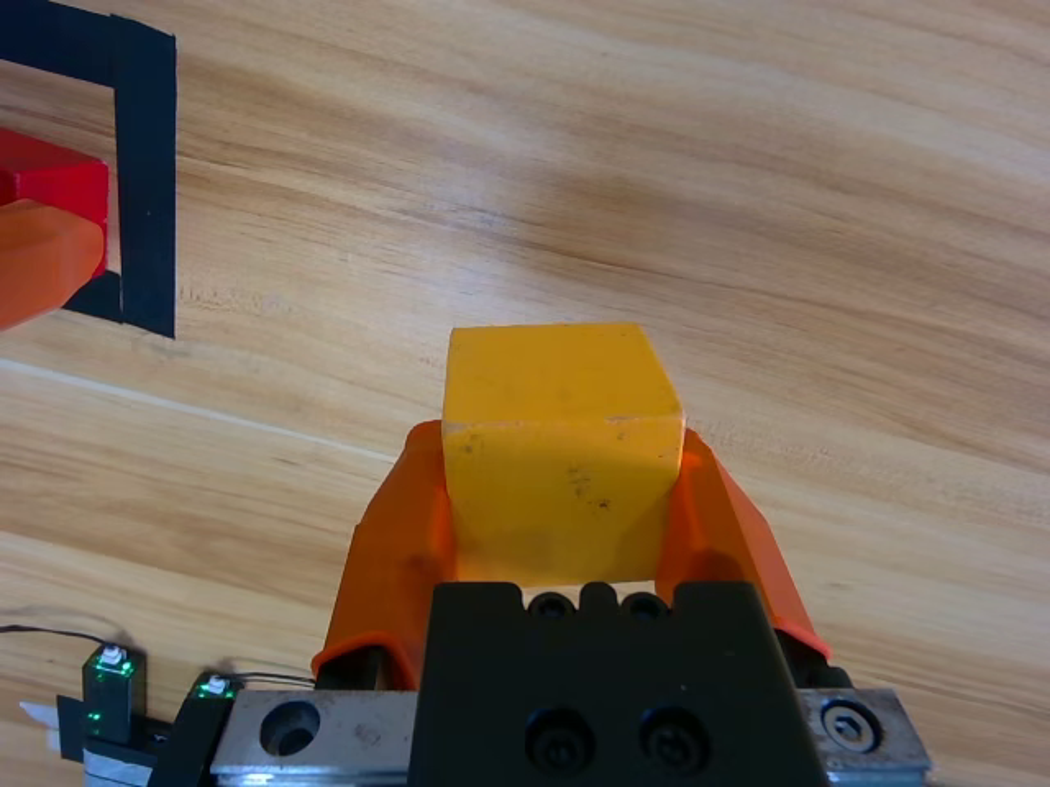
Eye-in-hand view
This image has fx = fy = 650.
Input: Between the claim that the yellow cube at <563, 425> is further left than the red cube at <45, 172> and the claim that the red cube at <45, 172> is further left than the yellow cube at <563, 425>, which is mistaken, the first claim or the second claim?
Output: The first claim.
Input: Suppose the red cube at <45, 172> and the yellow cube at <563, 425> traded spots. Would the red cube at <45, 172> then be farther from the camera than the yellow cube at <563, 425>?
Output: No.
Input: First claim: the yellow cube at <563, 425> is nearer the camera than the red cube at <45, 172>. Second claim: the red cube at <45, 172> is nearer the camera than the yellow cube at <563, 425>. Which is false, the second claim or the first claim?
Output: The second claim.
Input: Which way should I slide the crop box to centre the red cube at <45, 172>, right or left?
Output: Left.
